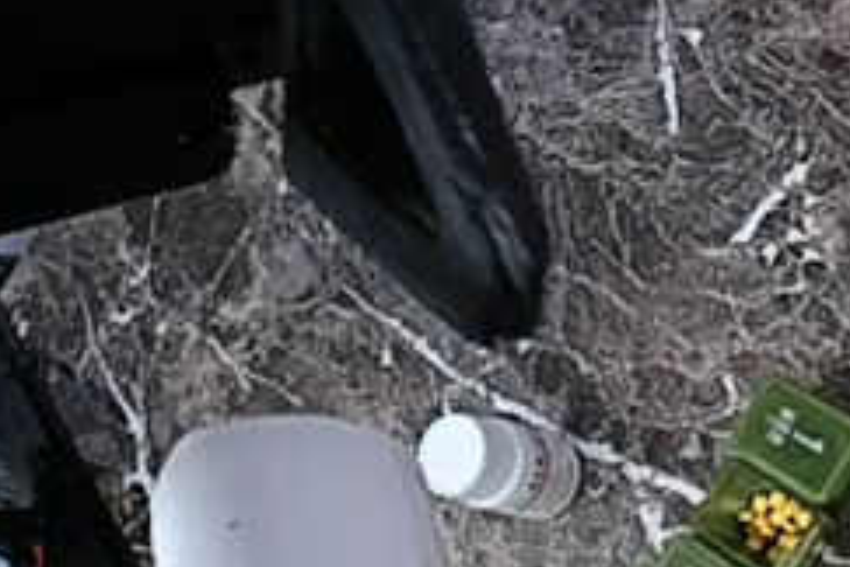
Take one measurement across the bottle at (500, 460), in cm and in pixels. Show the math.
True size ≈ 3.1 cm
Edge pixels: (491, 507), (508, 421)
Apparent size = sqrt((508 - 491)^2 + (507 - 421)^2) = 88 px
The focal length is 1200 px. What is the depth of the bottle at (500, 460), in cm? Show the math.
Distance = focal length * true size / apparent size = 1200 * 3.1 / 88 = 42.3 cm
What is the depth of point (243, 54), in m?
0.182
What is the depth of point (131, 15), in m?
0.171
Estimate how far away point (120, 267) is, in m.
0.682
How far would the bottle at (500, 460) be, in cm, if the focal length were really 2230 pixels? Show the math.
Distance = focal length * true size / apparent size = 2230 * 3.1 / 88 = 78.6 cm
